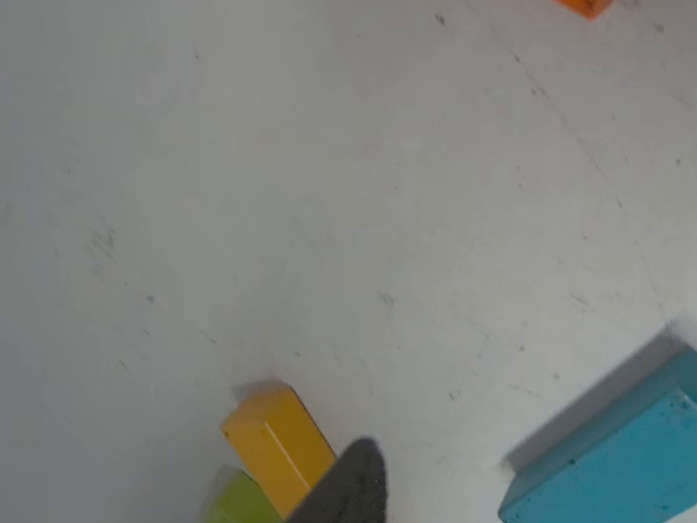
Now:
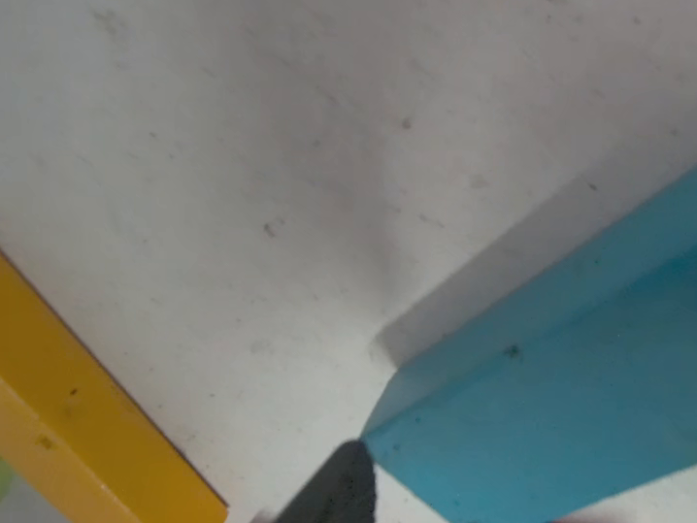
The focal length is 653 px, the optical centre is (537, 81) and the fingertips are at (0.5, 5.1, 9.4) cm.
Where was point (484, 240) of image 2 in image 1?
[559, 405]
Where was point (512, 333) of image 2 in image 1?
[570, 452]
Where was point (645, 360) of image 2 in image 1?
[630, 465]
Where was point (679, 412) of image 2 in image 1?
[648, 494]
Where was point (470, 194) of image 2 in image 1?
[552, 382]
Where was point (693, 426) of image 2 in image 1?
[656, 501]
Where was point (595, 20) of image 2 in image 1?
[601, 311]
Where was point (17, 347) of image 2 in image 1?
[311, 460]
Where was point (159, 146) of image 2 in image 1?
[400, 352]
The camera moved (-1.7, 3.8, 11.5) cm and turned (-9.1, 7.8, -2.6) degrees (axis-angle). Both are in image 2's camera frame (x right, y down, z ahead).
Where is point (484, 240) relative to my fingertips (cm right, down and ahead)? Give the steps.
Match in image 1: (559, 405)
Lens distortion: small, but non-square pixels can throw off triangulation
Estimated depth ≈ 9.9 cm
Right of the camera = (x − centre x) × depth / focal length = (484 − 537) × 9.9 / 653 = -0.8 cm
Down from the camera = (y − centre y) × depth / focal length = (240 − 81) × 9.9 / 653 = 2.4 cm
Offset = (right, down, depth) − fingertips = (-0.8, 2.4, 9.9) − (0.5, 5.1, 9.4) = (-1.3, -2.7, 0.5) cm
Would closing now pinch that exact spot? no
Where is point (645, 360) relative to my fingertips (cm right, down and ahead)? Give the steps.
Match in image 1: (630, 465)
Lens distortion: small
Corrected for the turn = (630, 465) rotated by (9.1, -7.8, 2.6) degrees = (523, 335)
Parallax in x = 523 − 645 = -122 px
Pixels from centre = 523 − 537 = -14 px
Depth = (focal length × move right − pixels from centre × move ahead) / parallax = (653 × (-1.7) − (-14) × 11.5) / (-122) = (-1110.1 − (-161)) / (-122) = -949.1 / (-122) = 7.8 cm
Right of the camera ≈ 1.3 cm
Down from the camera ≈ 3.1 cm
Offset = (right, down, depth) − fingertips = (1.3, 3.1, 7.8) − (0.5, 5.1, 9.4) = (0.8, -2.0, -1.6) cm
Would closing now pinch that exact spot? no
